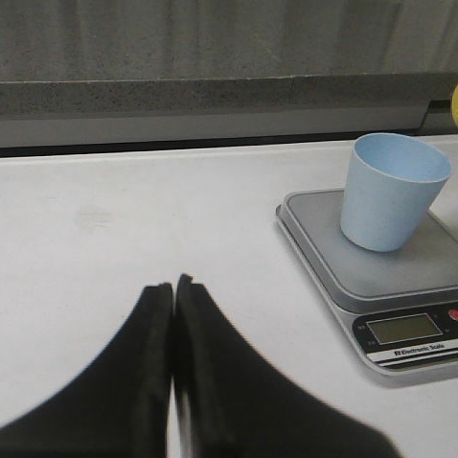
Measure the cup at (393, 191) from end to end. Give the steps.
Physical size ~ 10.1 cm
Edge pixels: (377, 251), (408, 137)
Size in pixels = sqrt((408 - 377)**2 + (251 - 137)**2) = 118 px
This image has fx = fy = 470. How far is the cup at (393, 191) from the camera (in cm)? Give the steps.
Depth = focal length * physical size / size in pixels = 470 * 10.1 / 118 = 40.2 cm
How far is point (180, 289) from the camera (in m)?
0.116
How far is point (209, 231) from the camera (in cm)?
48.4
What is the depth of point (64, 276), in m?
0.423
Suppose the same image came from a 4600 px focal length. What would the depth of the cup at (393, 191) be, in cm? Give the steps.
Depth = focal length * physical size / size in pixels = 4600 * 10.1 / 118 = 393.7 cm
